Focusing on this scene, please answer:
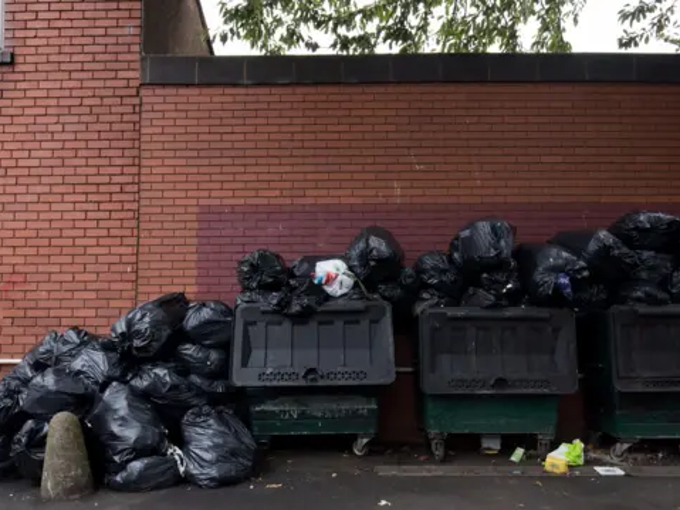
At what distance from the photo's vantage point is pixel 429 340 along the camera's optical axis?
15.0 feet

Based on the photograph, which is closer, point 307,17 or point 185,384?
point 185,384

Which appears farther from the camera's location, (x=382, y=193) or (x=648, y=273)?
(x=382, y=193)

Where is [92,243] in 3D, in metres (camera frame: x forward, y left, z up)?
(5.68, 2.18, 0.10)

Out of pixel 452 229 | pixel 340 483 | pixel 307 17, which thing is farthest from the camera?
pixel 307 17

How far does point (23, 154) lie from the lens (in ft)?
18.8

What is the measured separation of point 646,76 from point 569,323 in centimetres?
264

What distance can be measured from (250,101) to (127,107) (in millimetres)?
1108

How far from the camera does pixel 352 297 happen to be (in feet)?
15.5

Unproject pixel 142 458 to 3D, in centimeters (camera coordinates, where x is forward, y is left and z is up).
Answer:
(416, 127, -131)

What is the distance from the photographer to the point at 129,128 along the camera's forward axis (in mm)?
5763

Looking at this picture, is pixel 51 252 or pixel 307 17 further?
pixel 307 17

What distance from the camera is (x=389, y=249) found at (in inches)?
189

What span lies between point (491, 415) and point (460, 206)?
1904mm

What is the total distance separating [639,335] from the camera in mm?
4558

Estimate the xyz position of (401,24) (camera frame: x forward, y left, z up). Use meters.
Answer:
(8.08, -0.76, 2.88)

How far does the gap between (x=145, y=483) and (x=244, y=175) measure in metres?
2.72

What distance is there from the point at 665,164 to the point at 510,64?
1.63m

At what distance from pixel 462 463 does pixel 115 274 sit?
3.30 metres

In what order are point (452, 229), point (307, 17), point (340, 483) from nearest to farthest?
point (340, 483), point (452, 229), point (307, 17)

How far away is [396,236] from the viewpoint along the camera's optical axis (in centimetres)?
564

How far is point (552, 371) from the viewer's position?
179 inches

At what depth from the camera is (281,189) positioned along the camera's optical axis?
570cm
